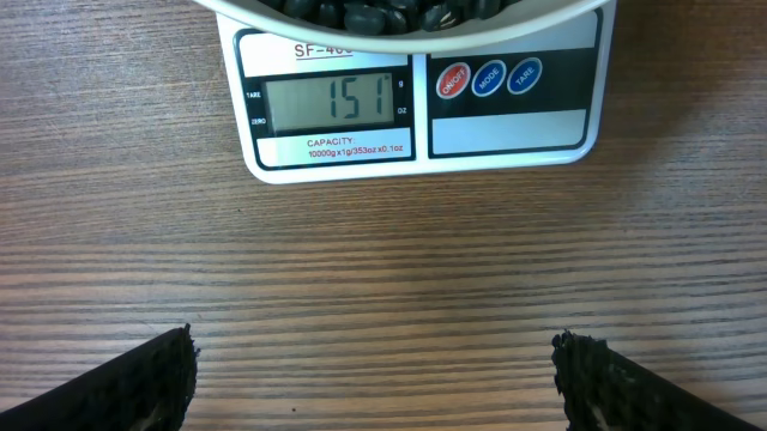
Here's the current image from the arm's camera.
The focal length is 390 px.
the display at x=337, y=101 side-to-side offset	left 18 millimeters
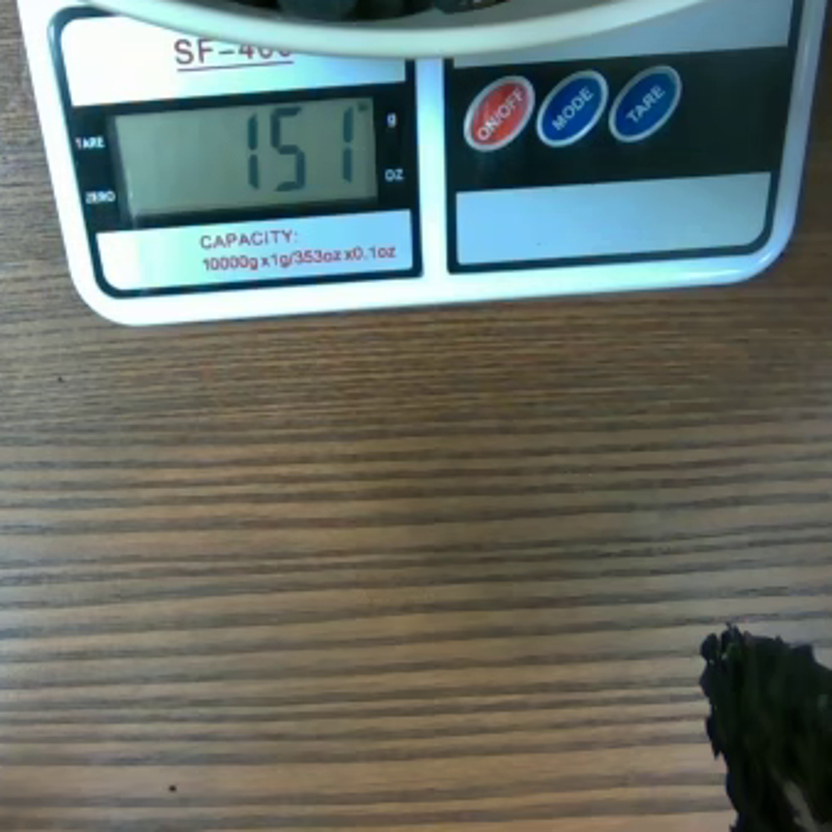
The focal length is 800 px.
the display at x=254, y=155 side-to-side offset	left 20 millimeters
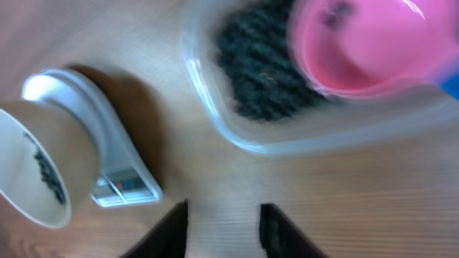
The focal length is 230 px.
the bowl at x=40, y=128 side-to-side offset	left 191 millimeters
